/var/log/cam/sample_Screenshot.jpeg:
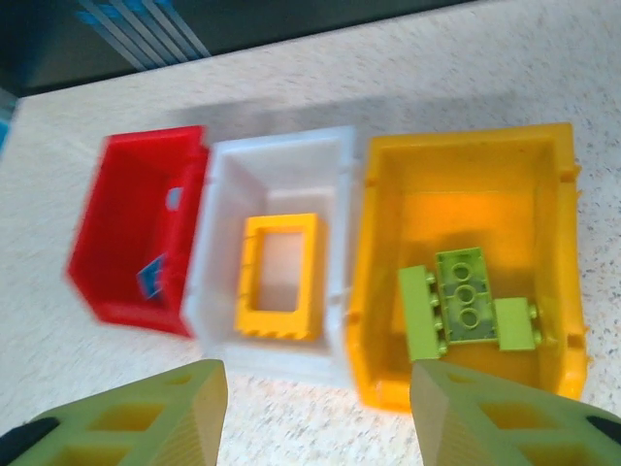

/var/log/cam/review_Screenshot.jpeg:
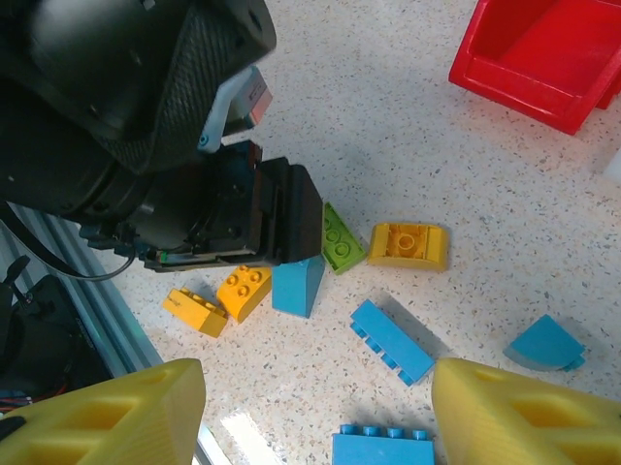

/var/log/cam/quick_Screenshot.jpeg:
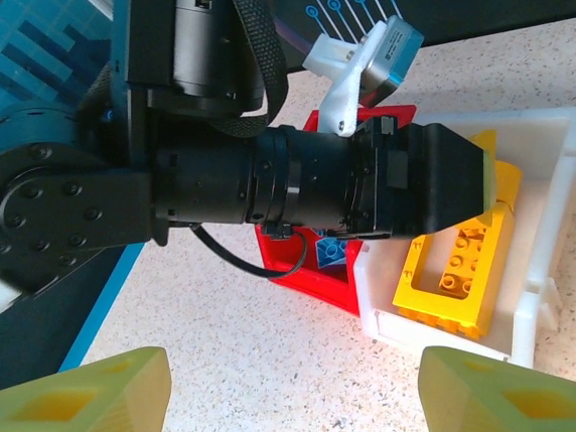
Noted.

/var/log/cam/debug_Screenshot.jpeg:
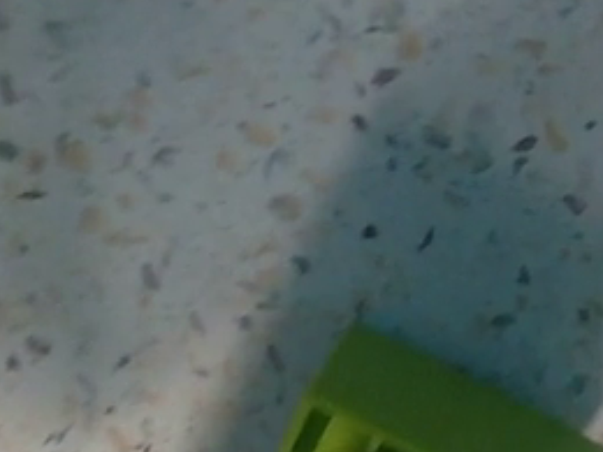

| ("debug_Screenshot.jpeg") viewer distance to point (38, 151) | 10.9 cm |
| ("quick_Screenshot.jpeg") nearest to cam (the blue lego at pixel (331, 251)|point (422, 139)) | point (422, 139) |
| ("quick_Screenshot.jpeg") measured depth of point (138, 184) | 16.4 cm |
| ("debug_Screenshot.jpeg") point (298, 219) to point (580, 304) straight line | 3.2 cm |
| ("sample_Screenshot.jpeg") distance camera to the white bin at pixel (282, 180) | 34.5 cm |
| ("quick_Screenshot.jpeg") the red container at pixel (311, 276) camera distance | 35.8 cm |
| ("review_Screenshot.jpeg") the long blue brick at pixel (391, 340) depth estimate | 26.4 cm |
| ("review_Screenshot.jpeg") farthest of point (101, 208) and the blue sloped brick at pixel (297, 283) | the blue sloped brick at pixel (297, 283) |
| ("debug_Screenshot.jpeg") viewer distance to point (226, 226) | 10.5 cm |
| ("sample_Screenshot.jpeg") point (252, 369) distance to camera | 29.2 cm |
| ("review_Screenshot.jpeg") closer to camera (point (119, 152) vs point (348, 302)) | point (119, 152) |
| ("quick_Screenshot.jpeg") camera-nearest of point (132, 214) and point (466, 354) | point (466, 354) |
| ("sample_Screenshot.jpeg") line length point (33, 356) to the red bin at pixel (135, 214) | 21.6 cm |
